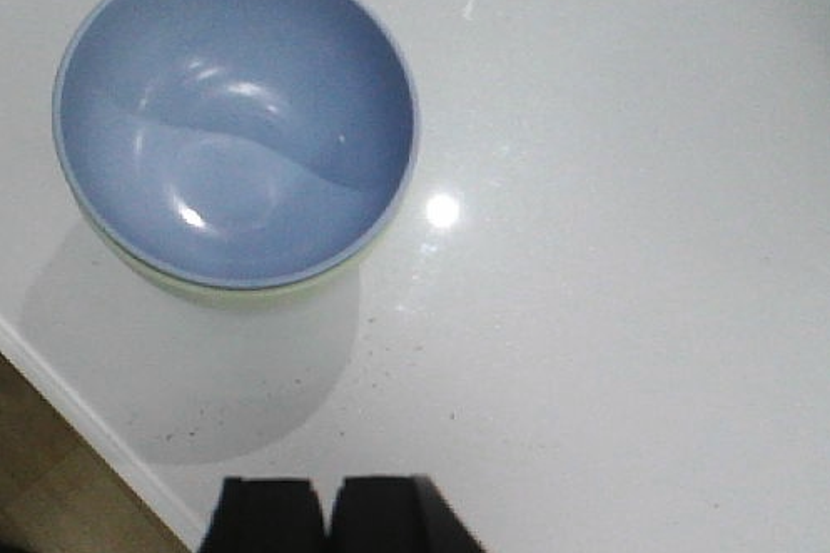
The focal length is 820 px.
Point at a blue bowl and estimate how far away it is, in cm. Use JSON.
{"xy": [236, 106], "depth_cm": 36.1}
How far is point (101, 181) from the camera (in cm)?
31.8
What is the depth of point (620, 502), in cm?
33.1
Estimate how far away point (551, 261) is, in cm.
37.3
